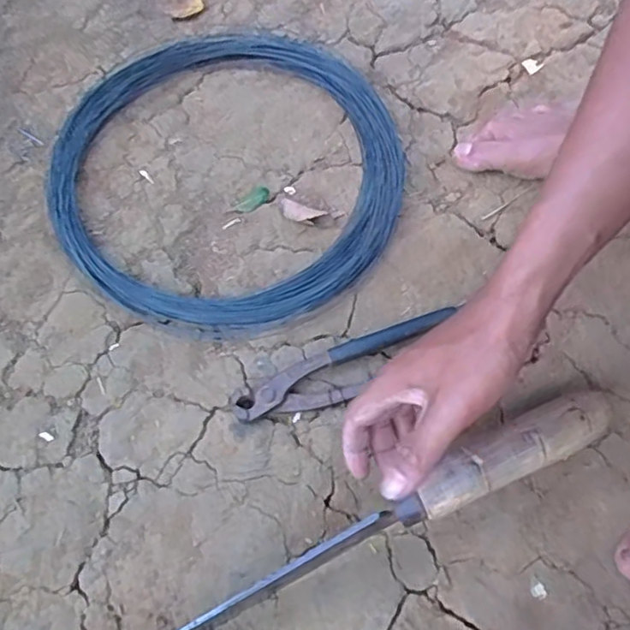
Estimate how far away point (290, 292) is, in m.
0.553
